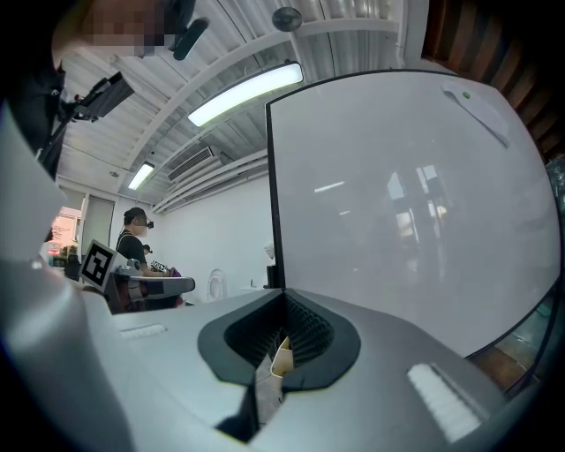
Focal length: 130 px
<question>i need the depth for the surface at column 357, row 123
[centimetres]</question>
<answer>26 centimetres</answer>
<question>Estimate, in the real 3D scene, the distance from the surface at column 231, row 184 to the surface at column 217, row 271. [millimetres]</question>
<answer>1689 millimetres</answer>
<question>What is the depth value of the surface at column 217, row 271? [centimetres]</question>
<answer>203 centimetres</answer>
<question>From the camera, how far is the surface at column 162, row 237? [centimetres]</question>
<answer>358 centimetres</answer>
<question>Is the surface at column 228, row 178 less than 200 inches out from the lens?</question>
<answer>yes</answer>
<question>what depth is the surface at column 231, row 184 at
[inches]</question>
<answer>100 inches</answer>
